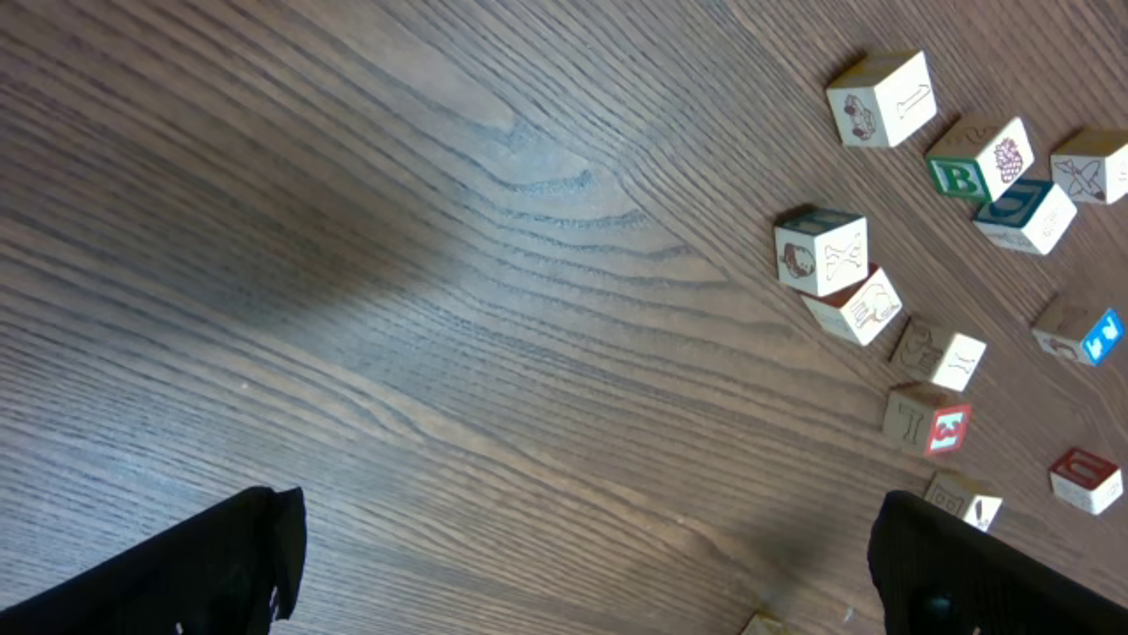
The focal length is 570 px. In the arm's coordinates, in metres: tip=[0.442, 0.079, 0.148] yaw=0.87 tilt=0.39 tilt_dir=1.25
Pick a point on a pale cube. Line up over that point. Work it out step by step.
Pale cube: pixel (980, 156)
Going straight down, the gripper lands at: (428, 288)
Offset right in the image ≈ 0.269 m
Offset up in the image ≈ 0.054 m
Image right, in the arm's axes = (cos(yaw), sin(yaw)) = (cos(0.87), sin(0.87)) = (0.645, 0.764)
Image up, in the arm's axes = (-sin(yaw), cos(yaw)) = (-0.764, 0.645)
Move = offset right × image right + offset up × image up = 0.269 × (0.645, 0.764) + 0.054 × (-0.764, 0.645) = (0.132, 0.240) m
New position = tip + move = (0.442, 0.079) + (0.132, 0.240) = (0.574, 0.319) m
Length of the move = √(0.132² + 0.240²) = 0.274 m
Lined up before moving (within 0.02 m)? 0.274 ≥ 0.02, so no
